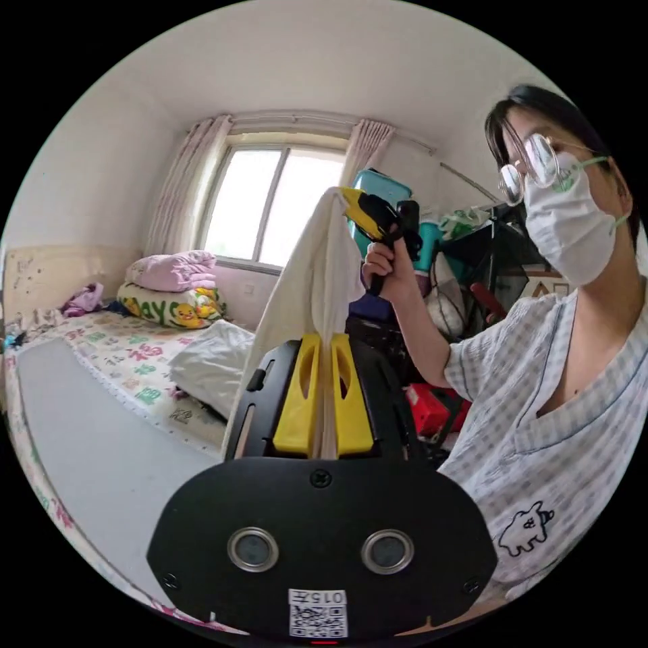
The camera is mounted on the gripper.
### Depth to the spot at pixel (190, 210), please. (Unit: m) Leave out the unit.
1.395

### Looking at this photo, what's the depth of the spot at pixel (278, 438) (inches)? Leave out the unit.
2.5

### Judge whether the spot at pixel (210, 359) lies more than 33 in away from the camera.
nope

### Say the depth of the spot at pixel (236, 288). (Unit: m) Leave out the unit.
1.716

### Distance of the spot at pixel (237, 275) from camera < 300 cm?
yep

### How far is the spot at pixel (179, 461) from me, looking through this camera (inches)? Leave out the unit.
13.8

